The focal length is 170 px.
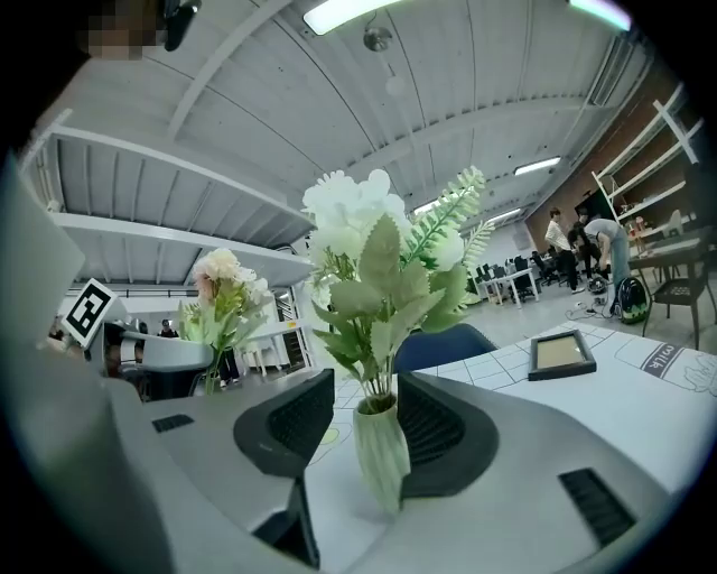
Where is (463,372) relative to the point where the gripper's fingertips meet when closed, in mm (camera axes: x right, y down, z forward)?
(240, 141, 223)

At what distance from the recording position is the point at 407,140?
174.1 centimetres

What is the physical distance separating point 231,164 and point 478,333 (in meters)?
2.52

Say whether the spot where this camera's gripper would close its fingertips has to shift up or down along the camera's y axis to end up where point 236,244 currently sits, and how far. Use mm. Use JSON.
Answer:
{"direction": "up", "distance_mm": 275}

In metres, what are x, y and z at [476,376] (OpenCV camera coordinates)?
(0.242, 0.185, 0.292)

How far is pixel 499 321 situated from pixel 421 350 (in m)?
3.43

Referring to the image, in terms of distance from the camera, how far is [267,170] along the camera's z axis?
175.1 centimetres

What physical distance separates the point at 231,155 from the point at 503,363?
8.661 feet

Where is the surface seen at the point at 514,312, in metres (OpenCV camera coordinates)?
(3.242, 0.512, 2.837)

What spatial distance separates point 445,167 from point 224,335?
3.54 metres

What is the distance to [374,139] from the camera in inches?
68.40

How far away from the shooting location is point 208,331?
16.3 cm

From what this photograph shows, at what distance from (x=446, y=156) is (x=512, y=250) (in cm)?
349.0

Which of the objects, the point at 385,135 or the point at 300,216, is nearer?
the point at 300,216

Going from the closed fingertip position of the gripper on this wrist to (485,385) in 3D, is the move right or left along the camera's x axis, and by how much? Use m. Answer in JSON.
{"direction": "right", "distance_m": 0.239}

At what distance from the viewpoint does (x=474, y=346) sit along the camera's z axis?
485mm

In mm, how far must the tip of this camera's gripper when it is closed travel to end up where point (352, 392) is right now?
394

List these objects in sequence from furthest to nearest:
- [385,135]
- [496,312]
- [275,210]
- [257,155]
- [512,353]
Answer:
[496,312] → [385,135] → [257,155] → [275,210] → [512,353]

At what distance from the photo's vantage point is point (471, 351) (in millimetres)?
478

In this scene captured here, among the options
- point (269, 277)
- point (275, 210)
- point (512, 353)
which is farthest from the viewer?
point (269, 277)

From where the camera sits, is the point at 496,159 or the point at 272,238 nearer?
the point at 272,238

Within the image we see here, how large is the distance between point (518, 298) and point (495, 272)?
3.625 ft

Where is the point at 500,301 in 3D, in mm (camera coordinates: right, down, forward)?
(3761, 351, 3828)

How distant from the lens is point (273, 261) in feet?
3.30

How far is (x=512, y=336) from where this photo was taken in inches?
77.62

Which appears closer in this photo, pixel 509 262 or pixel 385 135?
pixel 385 135

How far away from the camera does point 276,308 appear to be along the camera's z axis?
362.8cm
